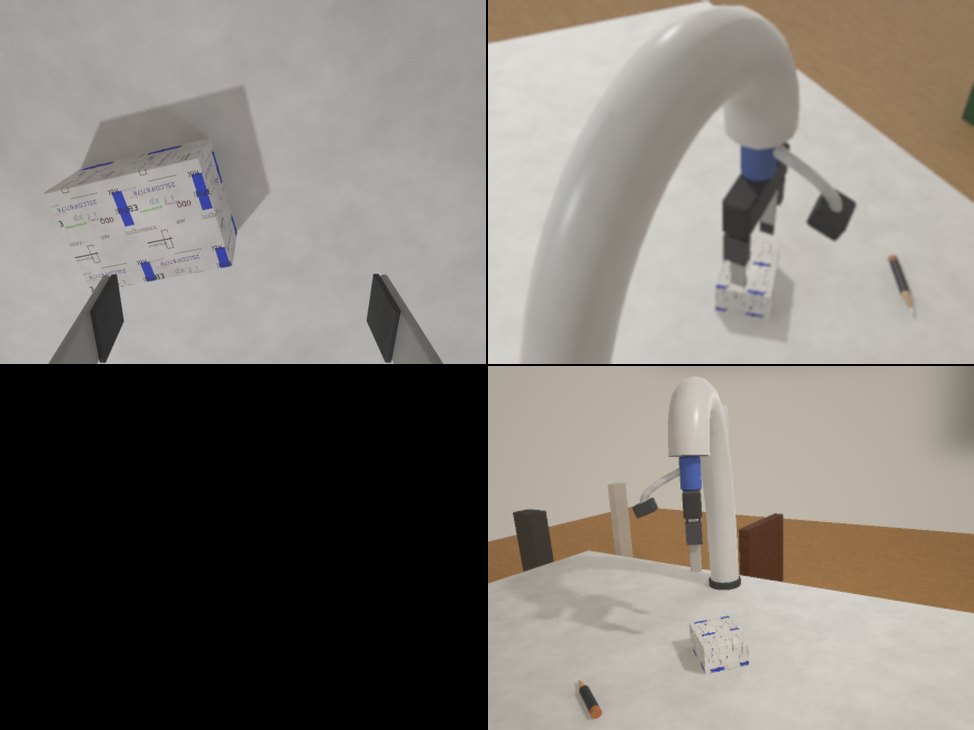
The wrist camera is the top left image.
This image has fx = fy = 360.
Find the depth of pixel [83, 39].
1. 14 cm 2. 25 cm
2

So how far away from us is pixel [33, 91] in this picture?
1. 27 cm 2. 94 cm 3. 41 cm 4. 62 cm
1

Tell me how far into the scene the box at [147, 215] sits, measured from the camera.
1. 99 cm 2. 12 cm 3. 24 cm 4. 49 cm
3

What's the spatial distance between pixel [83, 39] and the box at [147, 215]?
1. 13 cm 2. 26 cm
1

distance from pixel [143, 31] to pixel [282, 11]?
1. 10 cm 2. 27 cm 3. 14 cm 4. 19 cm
1

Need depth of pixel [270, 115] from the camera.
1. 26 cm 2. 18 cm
1

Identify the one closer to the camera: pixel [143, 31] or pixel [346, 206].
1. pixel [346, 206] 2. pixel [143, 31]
2

